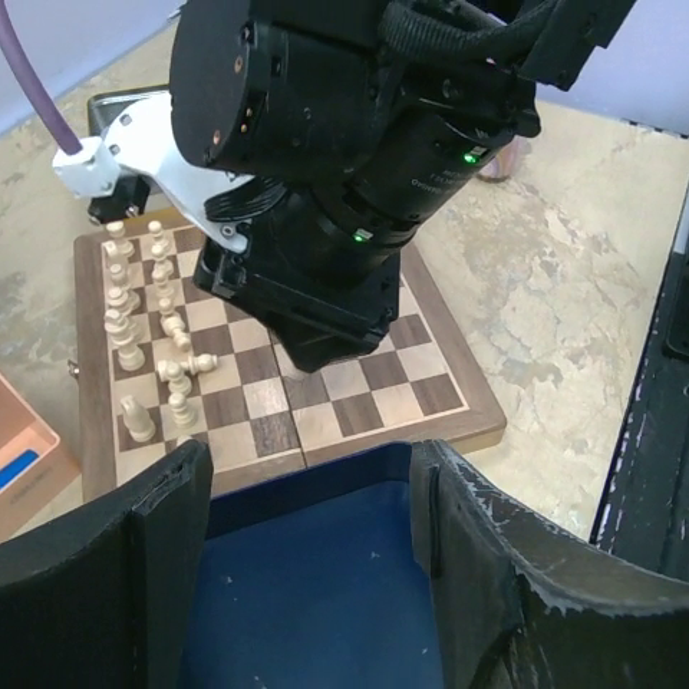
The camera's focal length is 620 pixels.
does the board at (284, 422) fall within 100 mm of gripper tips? No
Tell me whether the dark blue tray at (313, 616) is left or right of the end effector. Aligning the TCP with the dark blue tray at (313, 616) requires a shift to the left.
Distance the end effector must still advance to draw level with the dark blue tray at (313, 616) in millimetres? The remaining forward travel before the fingers are even with the dark blue tray at (313, 616) is 50 mm.
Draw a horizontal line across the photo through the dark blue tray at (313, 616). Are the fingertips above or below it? In the photo, the fingertips are above the dark blue tray at (313, 616).
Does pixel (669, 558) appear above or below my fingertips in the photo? In the photo, pixel (669, 558) is below the fingertips.
